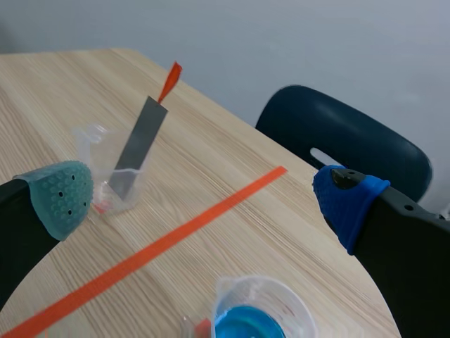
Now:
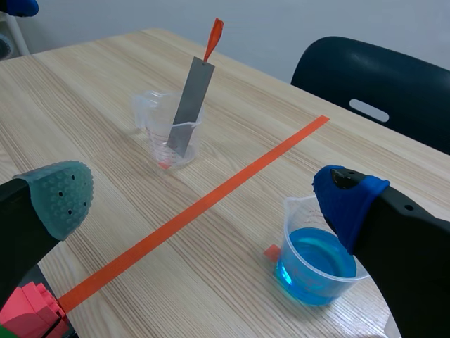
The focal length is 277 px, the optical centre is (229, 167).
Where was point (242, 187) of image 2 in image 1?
[183, 243]
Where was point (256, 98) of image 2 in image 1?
[216, 140]
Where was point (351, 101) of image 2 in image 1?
[311, 149]
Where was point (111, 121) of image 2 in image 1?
[50, 148]
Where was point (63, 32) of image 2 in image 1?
[26, 35]
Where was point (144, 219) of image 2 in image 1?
[60, 276]
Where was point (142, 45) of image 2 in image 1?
[107, 65]
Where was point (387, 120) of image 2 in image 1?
hidden
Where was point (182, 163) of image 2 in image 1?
[121, 208]
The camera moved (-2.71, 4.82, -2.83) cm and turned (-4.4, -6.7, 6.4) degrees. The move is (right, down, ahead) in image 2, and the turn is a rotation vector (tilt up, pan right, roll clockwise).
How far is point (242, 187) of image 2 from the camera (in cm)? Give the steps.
Same point in image 1: (183, 243)
Lens distortion: small
Corrected for the turn = (183, 243) rotated by (4.4, 6.7, -6.4) degrees = (224, 223)
Shift in y = 223 - 187 = 36 px
Pixels from centre = 223 - 167 = 56 px
Depth = (focal length * move down - pixels from centre * move ahead) / shift = (277 * 4.82 - 56 * (-2.83)) / 36 = (1335.14 - (-158.48)) / 36 = 1493.62 / 36 = 41.5 cm
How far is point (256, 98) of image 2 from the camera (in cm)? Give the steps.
Same point in image 1: (216, 140)
Lens distortion: small
Corrected for the turn = (216, 140) rotated by (4.4, 6.7, -6.4) degrees = (244, 118)
Shift in y = 118 - 98 = 20 px
Pixels from centre = 118 - 167 = -49 px
Depth = (focal length * move down - pixels from centre * move ahead) / shift = (277 * 4.82 - (-49) * (-2.83)) / 20 = (1335.14 - 138.67) / 20 = 1196.47 / 20 = 59.8 cm
